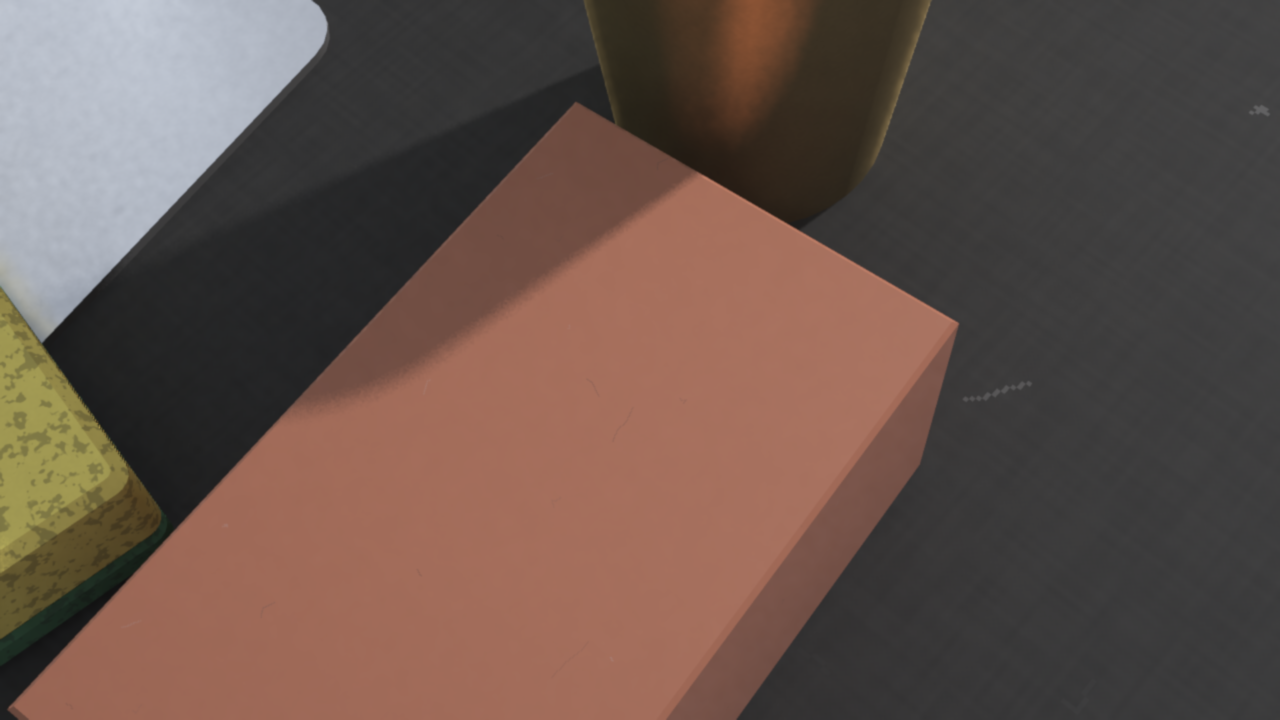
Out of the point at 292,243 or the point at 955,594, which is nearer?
the point at 955,594

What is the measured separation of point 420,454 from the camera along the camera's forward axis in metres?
0.208

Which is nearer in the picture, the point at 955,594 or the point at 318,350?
the point at 955,594

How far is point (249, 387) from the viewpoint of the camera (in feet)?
0.882

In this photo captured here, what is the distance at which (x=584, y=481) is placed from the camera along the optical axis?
20.5 cm

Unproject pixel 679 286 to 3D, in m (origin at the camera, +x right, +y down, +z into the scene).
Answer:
(0.006, -0.010, 0.219)

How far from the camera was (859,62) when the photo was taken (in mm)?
239

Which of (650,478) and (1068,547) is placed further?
(1068,547)

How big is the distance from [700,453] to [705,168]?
0.073 m

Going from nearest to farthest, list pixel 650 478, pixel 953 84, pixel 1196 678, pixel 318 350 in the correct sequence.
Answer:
1. pixel 650 478
2. pixel 1196 678
3. pixel 318 350
4. pixel 953 84

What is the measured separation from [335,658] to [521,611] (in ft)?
0.078

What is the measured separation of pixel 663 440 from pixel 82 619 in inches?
4.17

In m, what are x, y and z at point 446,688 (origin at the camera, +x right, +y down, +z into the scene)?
(-0.024, 0.041, 0.193)

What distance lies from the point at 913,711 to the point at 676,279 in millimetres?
76

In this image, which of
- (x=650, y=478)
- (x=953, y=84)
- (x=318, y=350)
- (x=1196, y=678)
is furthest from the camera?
(x=953, y=84)

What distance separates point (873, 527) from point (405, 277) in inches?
3.70

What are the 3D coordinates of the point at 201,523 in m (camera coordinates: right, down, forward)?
(-0.058, 0.021, 0.205)

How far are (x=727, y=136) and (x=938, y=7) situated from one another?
0.244 ft

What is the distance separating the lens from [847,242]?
278 millimetres

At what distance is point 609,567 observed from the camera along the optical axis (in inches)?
7.85

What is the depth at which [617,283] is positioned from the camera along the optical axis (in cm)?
22.0

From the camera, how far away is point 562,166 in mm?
230

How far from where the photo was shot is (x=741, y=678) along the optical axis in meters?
0.221
